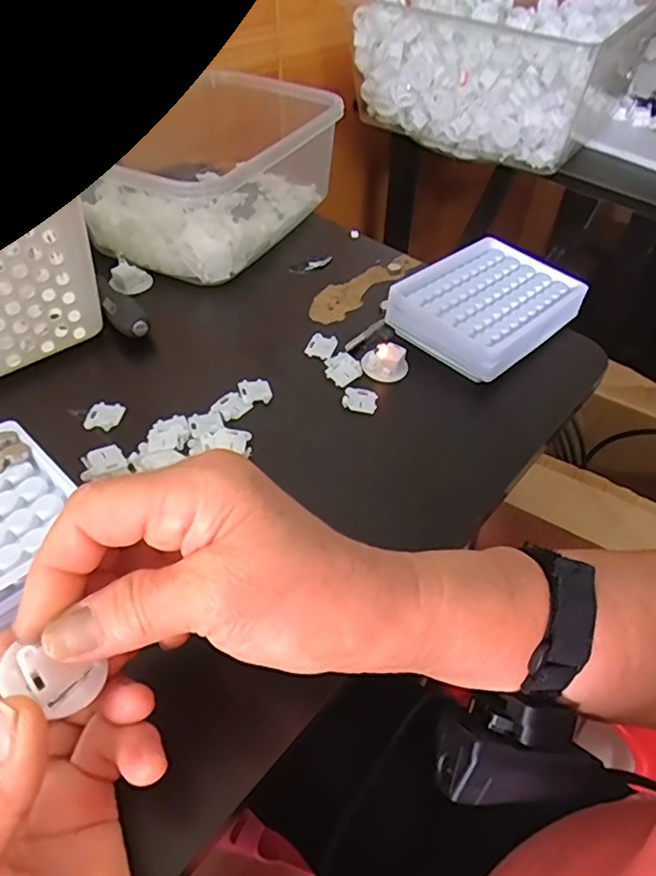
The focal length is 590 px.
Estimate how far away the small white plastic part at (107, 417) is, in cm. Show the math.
Opposite edges: (85, 417), (123, 417)
Real size ~ 2.4 cm
Apparent size = 123 - 85 = 38 px
Distance = focal length * real size / apparent size = 590 * 2.4 / 38 = 37.3 cm
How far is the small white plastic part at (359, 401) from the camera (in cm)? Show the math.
Opposite edges: (341, 400), (377, 400)
Real size ~ 2.4 cm
Apparent size = 377 - 341 = 36 px
Distance = focal length * real size / apparent size = 590 * 2.4 / 36 = 39.3 cm
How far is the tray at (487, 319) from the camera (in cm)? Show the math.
Opposite edges: (384, 319), (588, 288)
Real size ~ 15.9 cm
Apparent size = sqrt((588 - 384)**2 + (319 - 288)**2) = 206 px
Distance = focal length * real size / apparent size = 590 * 15.9 / 206 = 45.5 cm
